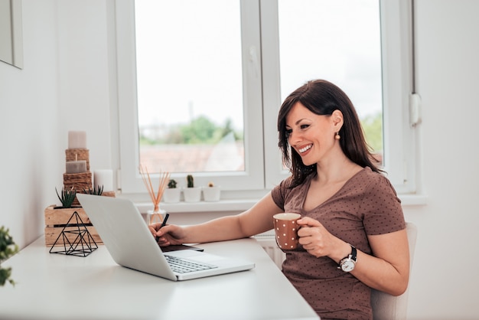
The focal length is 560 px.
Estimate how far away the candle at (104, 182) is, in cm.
209.0
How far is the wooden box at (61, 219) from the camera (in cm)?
183.8
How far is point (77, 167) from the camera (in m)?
2.016
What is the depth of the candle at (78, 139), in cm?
209.8
